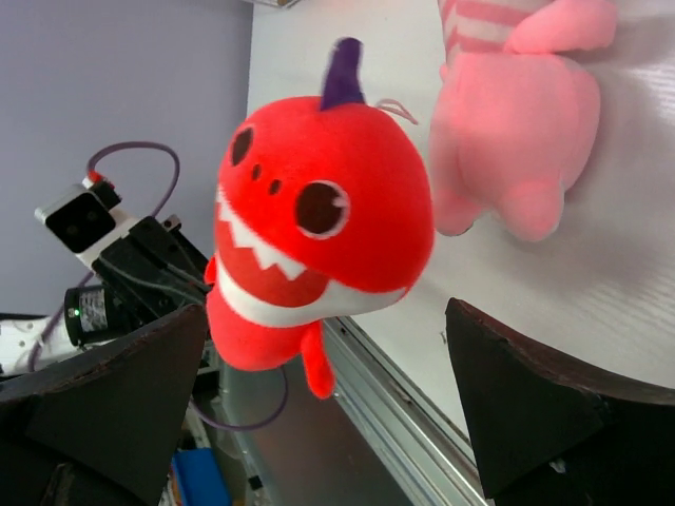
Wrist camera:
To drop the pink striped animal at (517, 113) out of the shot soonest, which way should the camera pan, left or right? left
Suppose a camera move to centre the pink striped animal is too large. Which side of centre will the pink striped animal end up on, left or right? left
